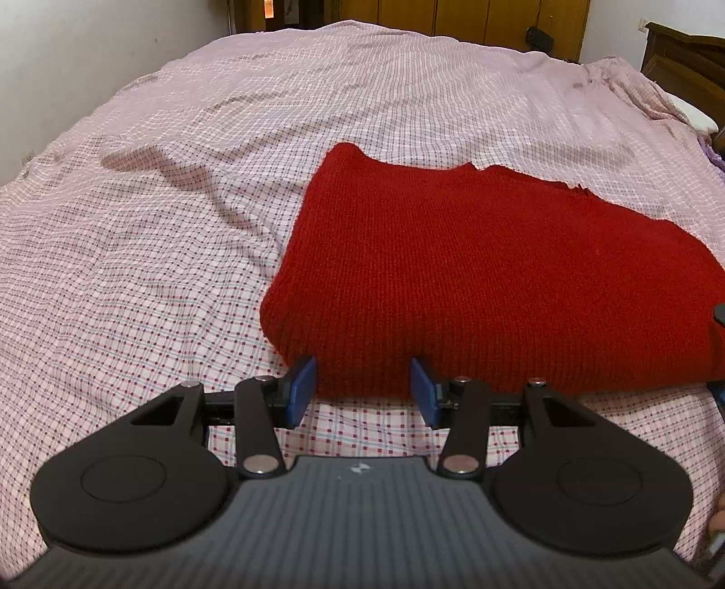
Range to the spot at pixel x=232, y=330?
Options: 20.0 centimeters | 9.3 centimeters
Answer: 20.0 centimeters
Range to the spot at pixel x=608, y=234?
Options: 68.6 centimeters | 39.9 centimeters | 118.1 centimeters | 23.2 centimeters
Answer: 23.2 centimeters
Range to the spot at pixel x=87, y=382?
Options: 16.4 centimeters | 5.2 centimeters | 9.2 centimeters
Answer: 16.4 centimeters
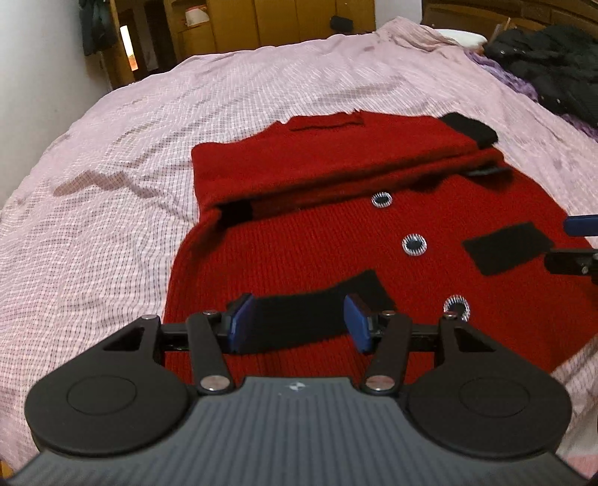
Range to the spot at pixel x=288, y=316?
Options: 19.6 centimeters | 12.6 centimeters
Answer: 19.6 centimeters
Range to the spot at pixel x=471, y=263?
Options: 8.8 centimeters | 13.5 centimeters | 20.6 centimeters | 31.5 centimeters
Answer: 20.6 centimeters
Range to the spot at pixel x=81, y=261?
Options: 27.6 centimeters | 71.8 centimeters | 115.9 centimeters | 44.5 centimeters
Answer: 27.6 centimeters
